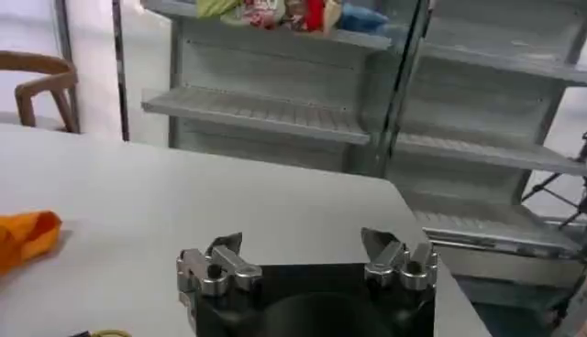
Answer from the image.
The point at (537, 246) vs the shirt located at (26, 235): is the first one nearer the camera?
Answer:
No.
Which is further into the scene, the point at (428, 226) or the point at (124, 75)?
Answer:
The point at (428, 226).
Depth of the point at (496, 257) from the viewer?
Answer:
Roughly 131 cm.
